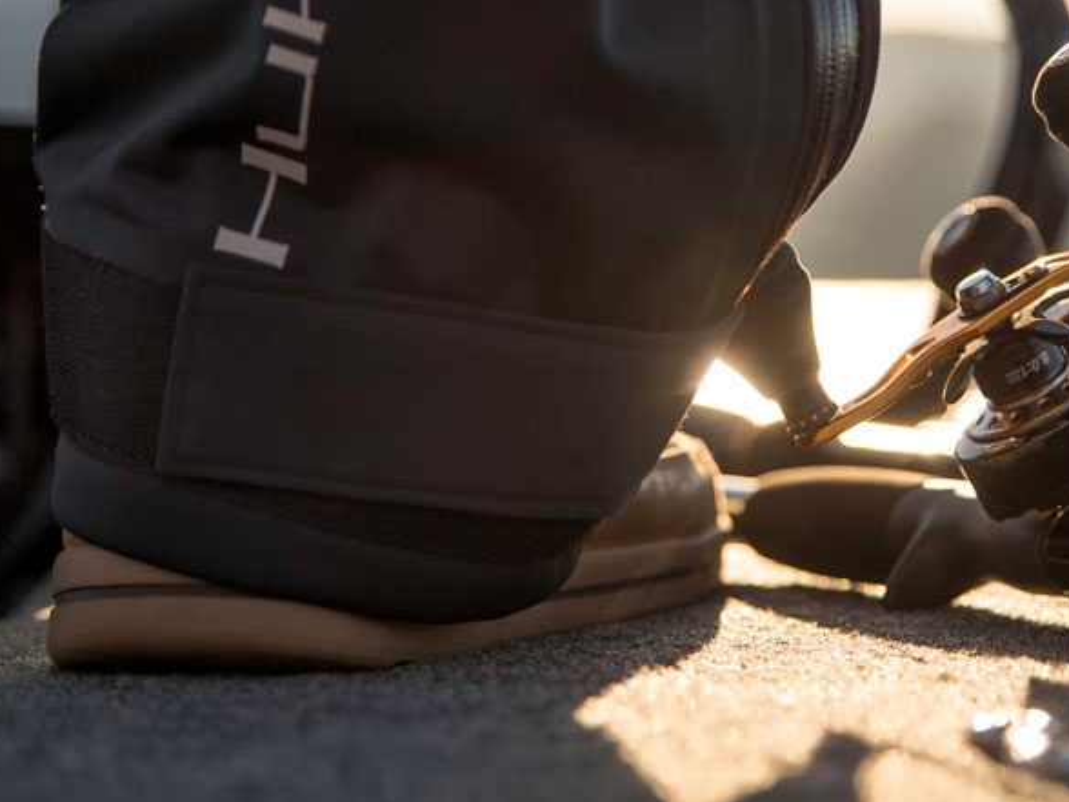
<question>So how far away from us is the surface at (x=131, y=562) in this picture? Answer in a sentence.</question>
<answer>The surface at (x=131, y=562) sits about 643 millimeters away.</answer>
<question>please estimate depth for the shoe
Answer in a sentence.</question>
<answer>I'd estimate 644 millimeters.</answer>
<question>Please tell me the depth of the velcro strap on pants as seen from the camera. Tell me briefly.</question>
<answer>Estimated at 631 millimeters.</answer>
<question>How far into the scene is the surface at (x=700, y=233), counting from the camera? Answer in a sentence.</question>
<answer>That's 660 millimeters.</answer>
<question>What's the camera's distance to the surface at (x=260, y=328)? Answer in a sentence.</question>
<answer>Its depth is about 624 millimeters.</answer>
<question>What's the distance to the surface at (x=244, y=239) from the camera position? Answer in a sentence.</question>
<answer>It's about 628 millimeters away.</answer>
